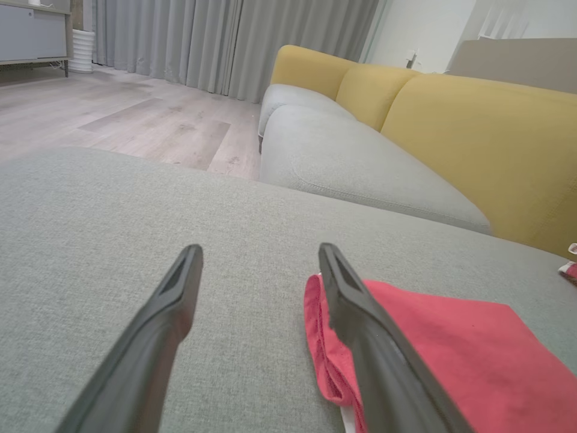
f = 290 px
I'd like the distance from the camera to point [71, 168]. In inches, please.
about 14.3in

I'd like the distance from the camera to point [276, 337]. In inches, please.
about 8.6in

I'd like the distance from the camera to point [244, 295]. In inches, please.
about 9.6in

